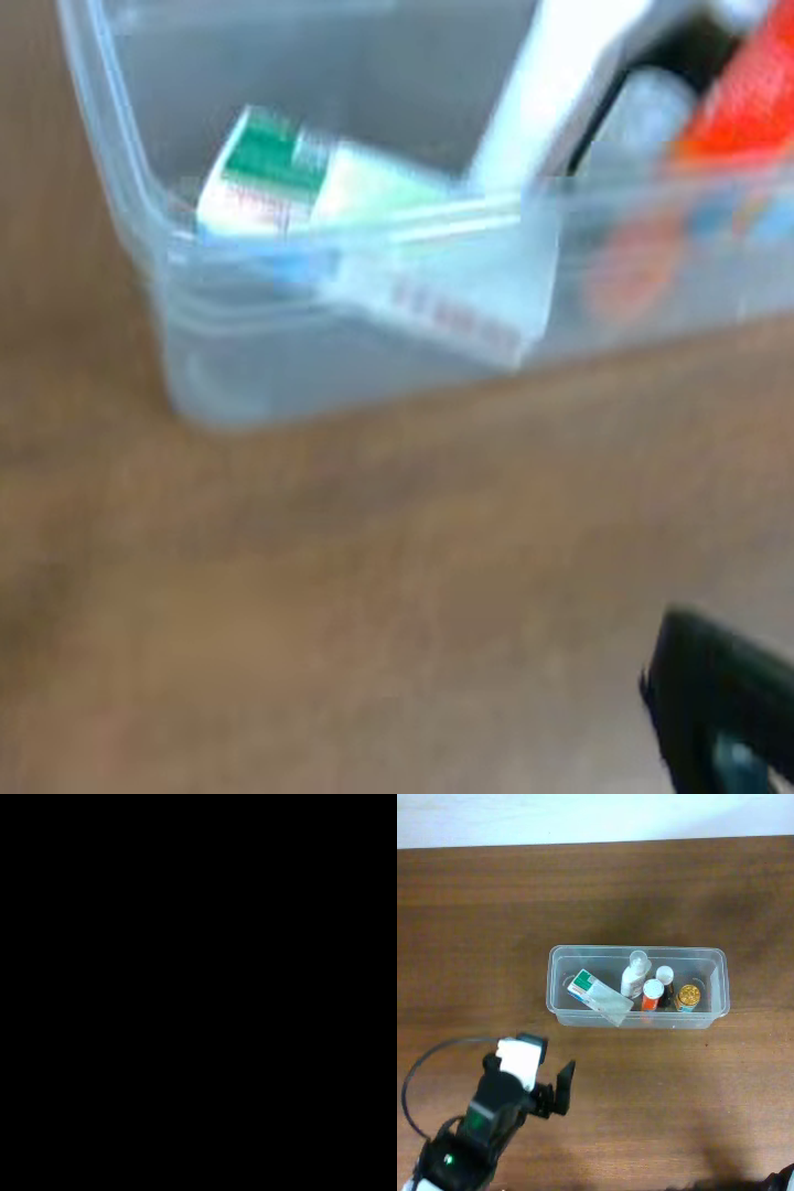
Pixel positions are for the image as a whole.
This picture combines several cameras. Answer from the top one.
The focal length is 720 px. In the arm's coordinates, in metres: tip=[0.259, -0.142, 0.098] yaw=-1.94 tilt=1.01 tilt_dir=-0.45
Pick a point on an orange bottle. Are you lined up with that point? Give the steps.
Orange bottle: at (773, 78)
Going straight down, the gripper lands at: (254, 743)
Gap right in the image: about 0.125 m
Gap up in the image: about 0.153 m
Image right, in the arm's axes = (cos(yaw), sin(yaw)) = (cos(-1.94), sin(-1.94)) = (-0.361, -0.933)
Image up, in the arm's axes = (-sin(yaw), cos(yaw)) = (0.933, -0.361)
Move = gap right * image right + gap up * image up = 0.125 * (-0.361, -0.933) + 0.153 * (0.933, -0.361) = (0.098, -0.172) m
Target = tip + move = (0.259, -0.142) + (0.098, -0.172) = (0.357, -0.314) m
Distance to move = sqrt(0.098^2 + (-0.172)^2) = 0.198 m
Lined up (within 0.02 m)? 0.198 >= 0.02, so no
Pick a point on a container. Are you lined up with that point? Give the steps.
Container: at (266, 365)
Going straight down, the gripper lands at: (254, 743)
Gap right in the image: about -0.003 m
Gap up in the image: about 0.091 m
Image right, in the arm's axes = (cos(yaw), sin(yaw)) = (cos(-1.94), sin(-1.94)) = (-0.361, -0.933)
Image up, in the arm's axes = (-sin(yaw), cos(yaw)) = (0.933, -0.361)
Move = gap right * image right + gap up * image up = -0.003 * (-0.361, -0.933) + 0.091 * (0.933, -0.361) = (0.086, -0.030) m
Target = tip + move = (0.259, -0.142) + (0.086, -0.030) = (0.345, -0.172) m
Distance to move = sqrt(0.086^2 + (-0.030)^2) = 0.091 m
Lined up (within 0.02 m)? 0.091 >= 0.02, so no
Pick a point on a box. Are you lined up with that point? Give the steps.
Box: at (287, 188)
Going straight down, the gripper lands at: (254, 743)
Gap right in the image: about 0.001 m
Gap up in the image: about 0.166 m
Image right, in the arm's axes = (cos(yaw), sin(yaw)) = (cos(-1.94), sin(-1.94)) = (-0.361, -0.933)
Image up, in the arm's axes = (-sin(yaw), cos(yaw)) = (0.933, -0.361)
Move = gap right * image right + gap up * image up = 0.001 * (-0.361, -0.933) + 0.166 * (0.933, -0.361) = (0.155, -0.061) m
Target = tip + move = (0.259, -0.142) + (0.155, -0.061) = (0.414, -0.203) m
Distance to move = sqrt(0.155^2 + (-0.061)^2) = 0.167 m
Lined up (within 0.02 m)? 0.167 >= 0.02, so no
